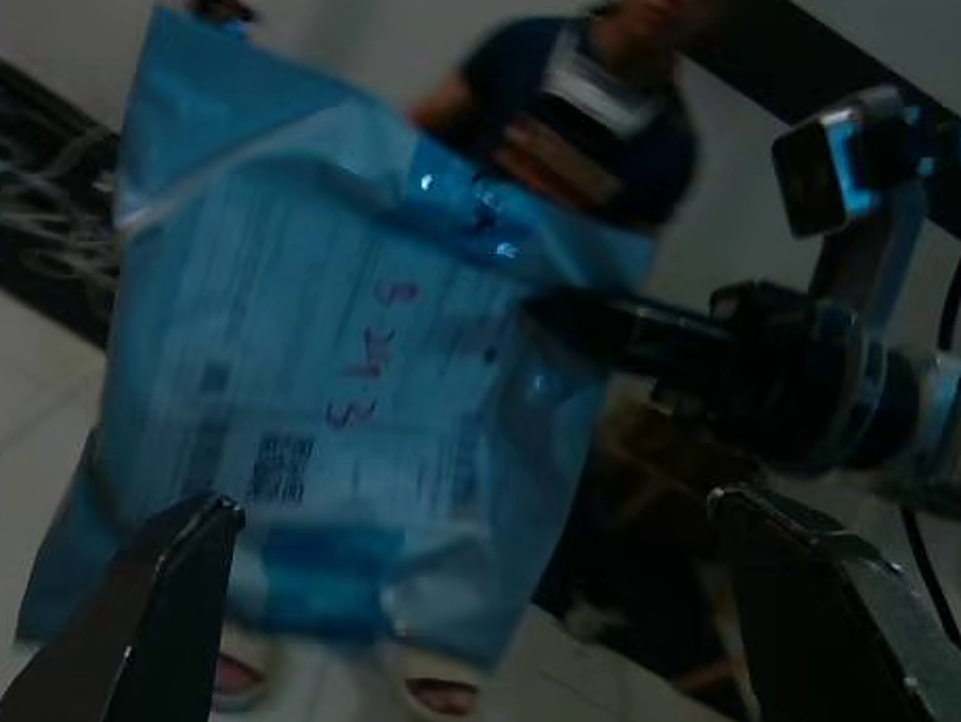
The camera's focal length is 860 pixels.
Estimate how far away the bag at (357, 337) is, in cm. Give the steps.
Real span ≈ 15.6 cm
Endpoints: (294, 630), (404, 122)
Apparent span = √((404 − 294)² + (630 − 122)²) = 520 px
Distance = focal length × real span / apparent span = 860 × 15.6 / 520 = 25.8 cm
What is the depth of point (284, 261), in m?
0.243
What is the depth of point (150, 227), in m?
0.228
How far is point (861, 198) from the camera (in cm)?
28.2
